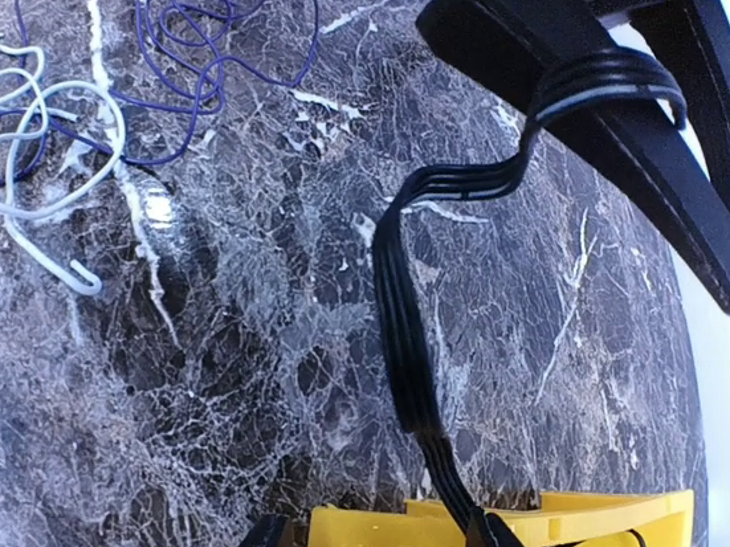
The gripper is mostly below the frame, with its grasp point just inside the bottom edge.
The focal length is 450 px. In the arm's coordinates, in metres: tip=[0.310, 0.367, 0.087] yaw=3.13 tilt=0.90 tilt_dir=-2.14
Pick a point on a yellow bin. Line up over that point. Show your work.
Yellow bin: pixel (347, 539)
Spot straight below the gripper: (268, 495)
Offset right in the image ≈ 0.011 m
Offset up in the image ≈ -0.010 m
Image right, in the arm's axes = (cos(yaw), sin(yaw)) = (cos(3.13), sin(3.13)) = (-1.000, 0.012)
Image up, in the arm's axes = (-sin(yaw), cos(yaw)) = (-0.012, -1.000)
Move = offset right · image right + offset up · image up = 0.011 · (-1.000, 0.012) + (-0.010) · (-0.012, -1.000) = (-0.011, 0.010) m
Target = tip + move = (0.310, 0.367) + (-0.011, 0.010) = (0.299, 0.377) m
Length of the move = √((-0.011)² + 0.010²) = 0.015 m
Lined up already (within 0.02 m)? 0.015 < 0.02, so yes
